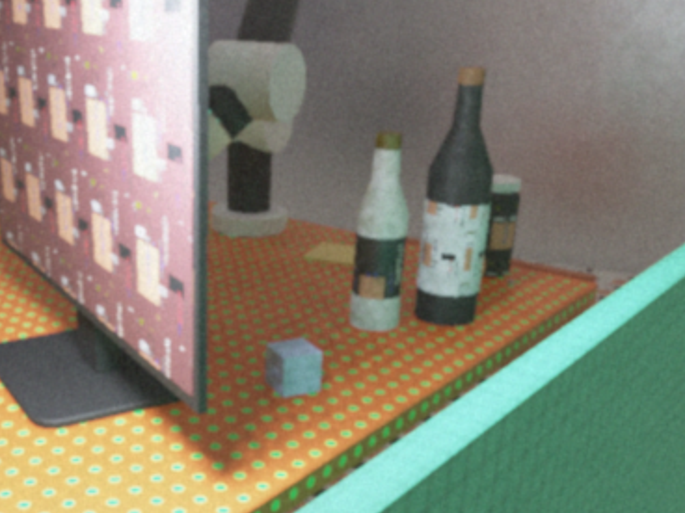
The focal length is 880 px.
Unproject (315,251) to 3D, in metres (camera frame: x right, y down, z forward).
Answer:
(-0.044, -0.007, 1.375)

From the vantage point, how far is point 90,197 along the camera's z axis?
794mm

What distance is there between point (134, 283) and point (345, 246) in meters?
0.704

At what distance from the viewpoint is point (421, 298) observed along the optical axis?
1.113 meters

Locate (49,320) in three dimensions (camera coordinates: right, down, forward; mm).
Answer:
(-360, 77, 1044)

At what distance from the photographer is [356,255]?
106.7cm

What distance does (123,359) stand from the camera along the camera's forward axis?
0.920m

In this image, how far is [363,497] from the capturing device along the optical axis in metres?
0.297

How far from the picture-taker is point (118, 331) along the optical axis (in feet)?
2.571

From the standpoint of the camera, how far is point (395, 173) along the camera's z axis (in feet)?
3.412

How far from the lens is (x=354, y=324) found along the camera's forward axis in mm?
1086

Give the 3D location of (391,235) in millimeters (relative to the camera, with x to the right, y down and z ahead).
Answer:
(55, -24, 1044)

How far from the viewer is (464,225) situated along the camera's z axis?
1068 mm

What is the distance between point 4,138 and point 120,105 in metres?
0.362

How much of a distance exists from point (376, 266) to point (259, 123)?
1.451 feet

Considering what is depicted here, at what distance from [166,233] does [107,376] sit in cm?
27.4
